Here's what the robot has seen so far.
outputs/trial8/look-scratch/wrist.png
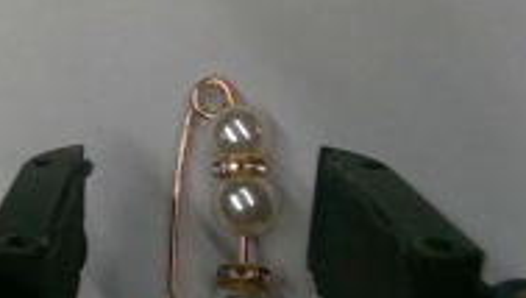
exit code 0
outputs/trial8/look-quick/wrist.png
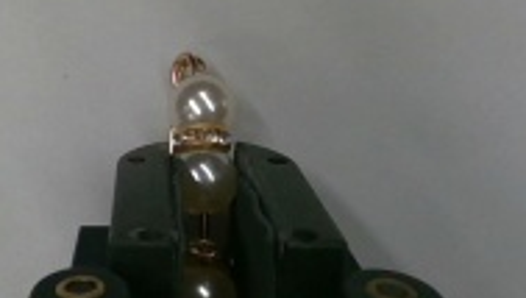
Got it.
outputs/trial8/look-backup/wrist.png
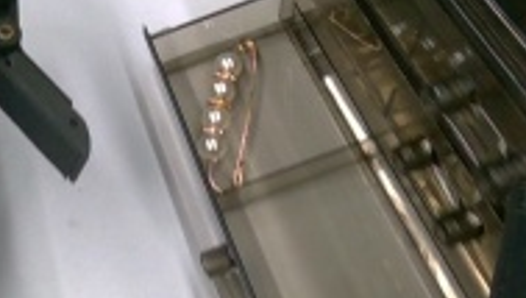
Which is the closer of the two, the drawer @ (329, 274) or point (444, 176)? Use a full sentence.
Checking the drawer @ (329, 274) against point (444, 176), the one with less depth is point (444, 176).
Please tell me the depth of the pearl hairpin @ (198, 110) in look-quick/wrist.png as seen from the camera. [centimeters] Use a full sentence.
Measured from the camera, the pearl hairpin @ (198, 110) in look-quick/wrist.png is 9.0 cm away.
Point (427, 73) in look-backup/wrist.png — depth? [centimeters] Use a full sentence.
Point (427, 73) in look-backup/wrist.png is at a depth of 18.8 cm.
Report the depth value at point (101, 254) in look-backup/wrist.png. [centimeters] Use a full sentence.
Along the camera's viewing axis, point (101, 254) in look-backup/wrist.png is 23.5 cm out.
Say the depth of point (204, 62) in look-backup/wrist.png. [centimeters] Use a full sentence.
Measured from the camera, point (204, 62) in look-backup/wrist.png is 27.8 cm away.
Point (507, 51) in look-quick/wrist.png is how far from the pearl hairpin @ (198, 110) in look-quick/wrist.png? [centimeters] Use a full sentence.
The distance from the pearl hairpin @ (198, 110) in look-quick/wrist.png to point (507, 51) in look-quick/wrist.png is 6.2 cm.
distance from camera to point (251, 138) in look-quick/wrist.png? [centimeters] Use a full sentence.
From the lens, point (251, 138) in look-quick/wrist.png is about 10.8 cm away.
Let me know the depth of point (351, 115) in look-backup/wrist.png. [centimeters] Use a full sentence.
In camera coordinates, point (351, 115) in look-backup/wrist.png has a depth of 26.7 cm.
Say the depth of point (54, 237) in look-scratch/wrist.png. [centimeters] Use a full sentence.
Seen from the camera, point (54, 237) in look-scratch/wrist.png lies at a depth of 6.9 cm.
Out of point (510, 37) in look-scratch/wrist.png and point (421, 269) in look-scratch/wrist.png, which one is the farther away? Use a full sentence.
Between point (510, 37) in look-scratch/wrist.png and point (421, 269) in look-scratch/wrist.png, the one lying at greater depth is point (510, 37) in look-scratch/wrist.png.
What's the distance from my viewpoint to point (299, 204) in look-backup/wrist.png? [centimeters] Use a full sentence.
Point (299, 204) in look-backup/wrist.png has a depth from the camera of 24.8 cm.
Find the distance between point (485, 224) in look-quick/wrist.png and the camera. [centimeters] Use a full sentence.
Relative to the camera, point (485, 224) in look-quick/wrist.png sits at a depth of 11.5 cm.
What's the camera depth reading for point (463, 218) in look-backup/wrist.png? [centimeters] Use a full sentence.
Seen from the camera, point (463, 218) in look-backup/wrist.png lies at a depth of 18.9 cm.
